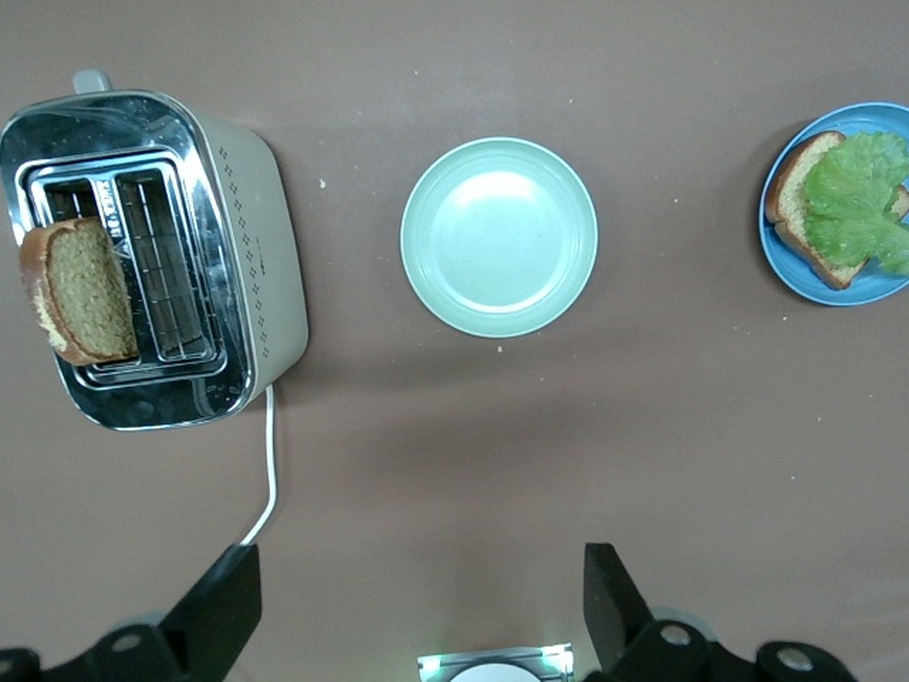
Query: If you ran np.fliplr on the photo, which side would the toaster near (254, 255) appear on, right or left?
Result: right
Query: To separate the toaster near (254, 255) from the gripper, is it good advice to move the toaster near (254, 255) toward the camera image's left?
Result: yes
